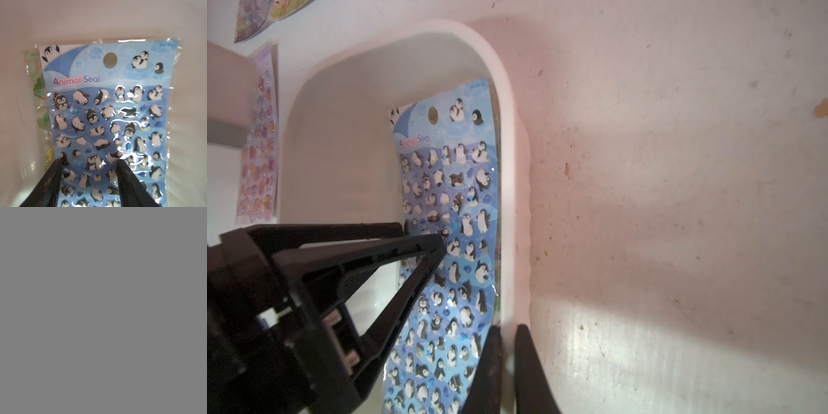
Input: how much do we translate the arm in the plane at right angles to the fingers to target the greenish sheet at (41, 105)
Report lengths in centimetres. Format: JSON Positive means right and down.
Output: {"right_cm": -4.0, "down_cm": -3.9}
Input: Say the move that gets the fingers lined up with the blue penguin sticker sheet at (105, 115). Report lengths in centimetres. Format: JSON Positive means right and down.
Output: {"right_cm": 1.5, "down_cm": -3.2}
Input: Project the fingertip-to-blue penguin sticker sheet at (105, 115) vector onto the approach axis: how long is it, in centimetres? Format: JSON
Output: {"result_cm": 2.2}
